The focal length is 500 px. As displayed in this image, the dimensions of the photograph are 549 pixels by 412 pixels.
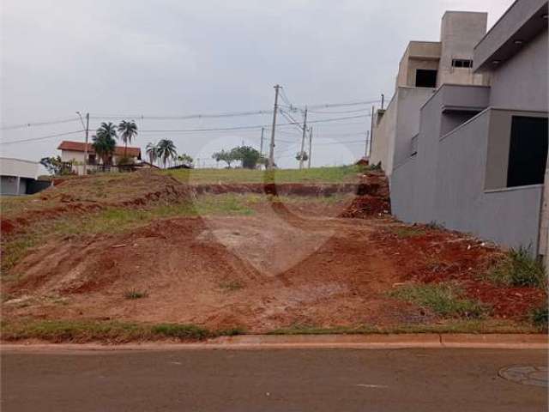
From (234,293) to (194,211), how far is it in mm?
11970

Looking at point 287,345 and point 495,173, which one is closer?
point 287,345

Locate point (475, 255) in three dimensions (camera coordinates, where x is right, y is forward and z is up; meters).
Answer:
(3.59, 8.88, -0.88)

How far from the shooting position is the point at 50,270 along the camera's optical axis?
10.4m

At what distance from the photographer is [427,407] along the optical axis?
3.80m

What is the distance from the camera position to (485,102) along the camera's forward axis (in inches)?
684

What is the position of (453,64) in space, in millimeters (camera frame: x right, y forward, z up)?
(10581, 29453, 8348)

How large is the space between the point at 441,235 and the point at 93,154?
224 feet

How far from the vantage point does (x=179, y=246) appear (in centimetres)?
1158

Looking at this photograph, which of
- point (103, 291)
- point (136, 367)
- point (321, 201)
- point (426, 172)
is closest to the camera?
point (136, 367)

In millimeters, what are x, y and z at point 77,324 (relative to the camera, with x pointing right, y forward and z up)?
(-2666, 6742, -1597)

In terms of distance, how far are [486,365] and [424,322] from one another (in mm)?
1399

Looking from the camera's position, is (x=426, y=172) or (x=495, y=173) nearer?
(x=495, y=173)

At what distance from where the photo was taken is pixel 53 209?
1730 centimetres

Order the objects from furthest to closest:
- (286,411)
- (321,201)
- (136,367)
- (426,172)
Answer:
(321,201) → (426,172) → (136,367) → (286,411)

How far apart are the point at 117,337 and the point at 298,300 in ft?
9.20

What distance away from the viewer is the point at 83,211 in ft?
60.1

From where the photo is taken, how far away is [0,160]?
50375 mm

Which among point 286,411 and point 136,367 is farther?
point 136,367

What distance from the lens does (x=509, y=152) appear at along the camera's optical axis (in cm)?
977

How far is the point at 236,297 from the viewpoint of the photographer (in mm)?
8133

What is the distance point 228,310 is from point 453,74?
86.1 feet

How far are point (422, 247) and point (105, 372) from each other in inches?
310
